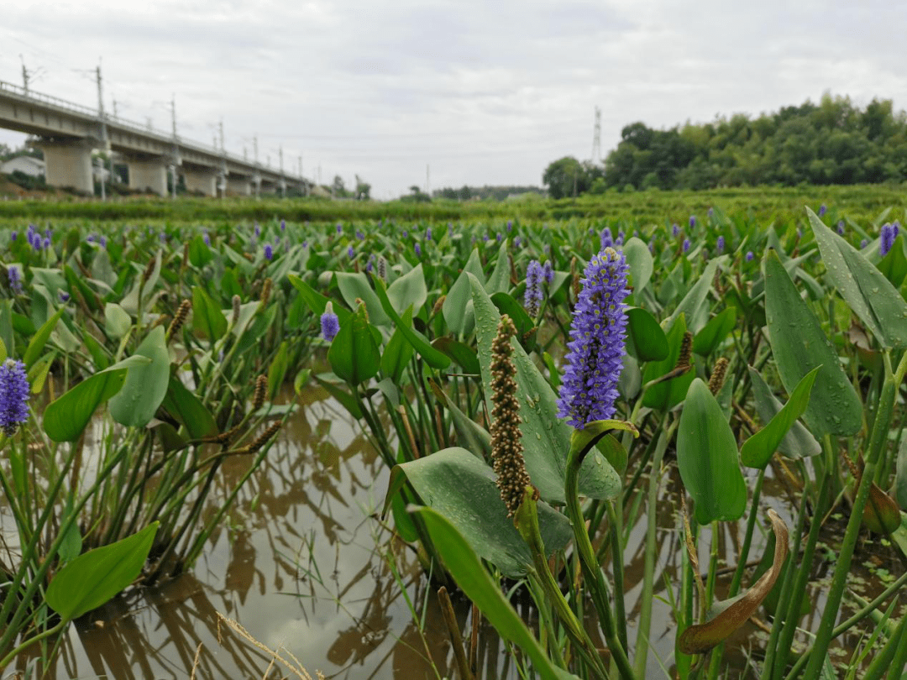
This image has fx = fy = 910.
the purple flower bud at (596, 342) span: 0.12 m.
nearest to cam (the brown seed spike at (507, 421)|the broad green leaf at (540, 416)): The brown seed spike.
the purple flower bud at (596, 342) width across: 0.03 m.
